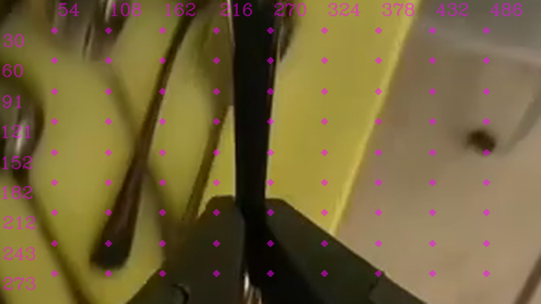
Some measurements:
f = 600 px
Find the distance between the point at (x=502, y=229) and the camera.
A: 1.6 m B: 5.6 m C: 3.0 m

A

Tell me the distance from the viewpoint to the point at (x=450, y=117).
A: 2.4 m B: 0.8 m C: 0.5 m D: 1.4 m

D

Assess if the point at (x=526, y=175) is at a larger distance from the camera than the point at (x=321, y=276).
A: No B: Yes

B

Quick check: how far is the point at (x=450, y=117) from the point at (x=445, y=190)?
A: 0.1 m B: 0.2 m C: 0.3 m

B

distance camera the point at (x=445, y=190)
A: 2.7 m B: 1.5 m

B

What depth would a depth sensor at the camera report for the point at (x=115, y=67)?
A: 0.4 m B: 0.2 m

B

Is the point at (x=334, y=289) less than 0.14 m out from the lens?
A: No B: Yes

B

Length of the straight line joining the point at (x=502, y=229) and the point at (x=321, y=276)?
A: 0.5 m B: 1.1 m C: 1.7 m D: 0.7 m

C

